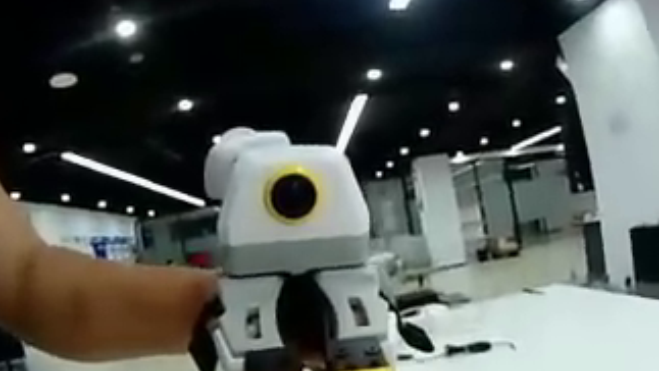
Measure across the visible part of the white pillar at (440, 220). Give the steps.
True size ~ 144.3 cm
Edge pixels: (428, 158), (450, 266)
Apparent size = sqrt((450 - 428)**2 + (266 - 158)**2) = 110 px
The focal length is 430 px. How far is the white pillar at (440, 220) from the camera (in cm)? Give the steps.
Distance from the camera = focal length * true size / apparent size = 430 * 144.3 / 110 = 564.1 cm
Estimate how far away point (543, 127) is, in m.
5.047
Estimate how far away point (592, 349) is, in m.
0.957
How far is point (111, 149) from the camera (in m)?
4.474
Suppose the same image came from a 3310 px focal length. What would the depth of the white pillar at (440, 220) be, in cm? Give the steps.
Distance from the camera = focal length * true size / apparent size = 3310 * 144.3 / 110 = 4342.1 cm
